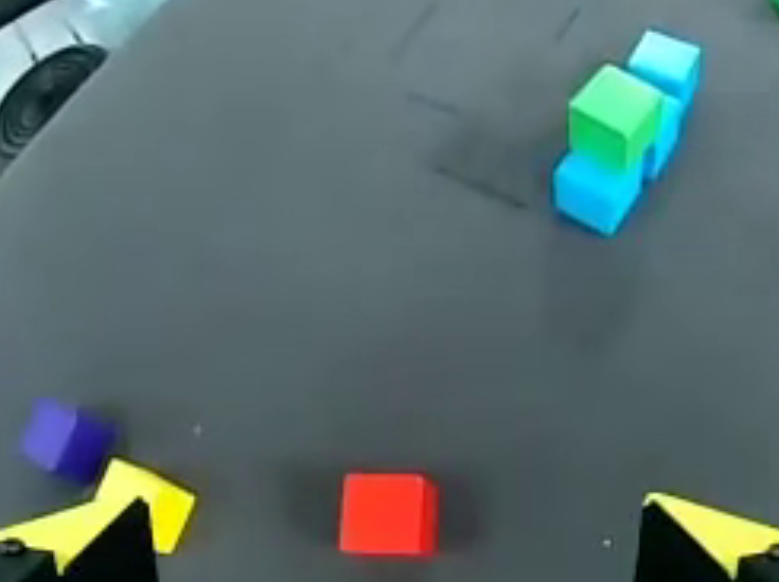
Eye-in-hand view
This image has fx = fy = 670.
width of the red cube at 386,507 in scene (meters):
0.04
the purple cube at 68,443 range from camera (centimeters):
28
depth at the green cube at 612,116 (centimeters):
26
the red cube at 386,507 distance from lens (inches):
9
